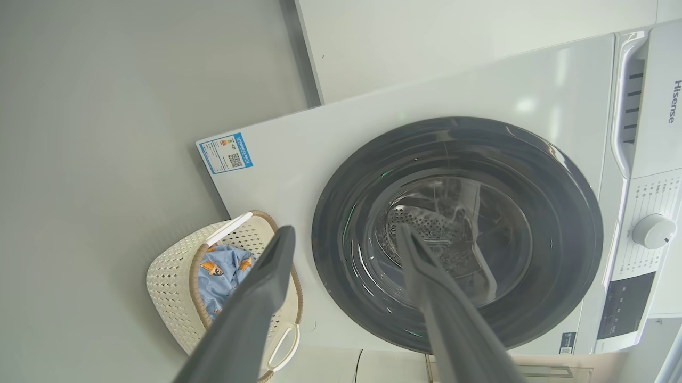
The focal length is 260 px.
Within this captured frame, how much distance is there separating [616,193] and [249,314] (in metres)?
0.547

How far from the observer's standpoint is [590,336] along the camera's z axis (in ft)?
1.633

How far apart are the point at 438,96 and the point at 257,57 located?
2.226ft

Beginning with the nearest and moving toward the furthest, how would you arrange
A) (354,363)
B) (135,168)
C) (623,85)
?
(623,85) < (135,168) < (354,363)

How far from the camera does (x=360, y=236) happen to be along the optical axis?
0.511 metres

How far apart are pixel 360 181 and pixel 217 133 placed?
0.394m

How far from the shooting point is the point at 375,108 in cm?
40.7

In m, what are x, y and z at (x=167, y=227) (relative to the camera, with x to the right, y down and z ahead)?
(-0.319, 0.042, 0.473)

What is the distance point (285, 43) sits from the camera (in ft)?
3.300

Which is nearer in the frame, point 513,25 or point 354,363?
point 513,25

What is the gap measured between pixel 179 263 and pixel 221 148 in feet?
0.764

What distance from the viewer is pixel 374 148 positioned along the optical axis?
0.406m

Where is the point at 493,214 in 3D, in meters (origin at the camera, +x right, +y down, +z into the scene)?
(0.270, 0.018, 0.461)

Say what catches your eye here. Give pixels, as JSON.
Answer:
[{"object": "control knob", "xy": [652, 231]}]

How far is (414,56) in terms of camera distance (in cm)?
86.7

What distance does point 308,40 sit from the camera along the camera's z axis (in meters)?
0.941

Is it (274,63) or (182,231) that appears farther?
(274,63)

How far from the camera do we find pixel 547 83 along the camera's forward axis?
1.102 feet
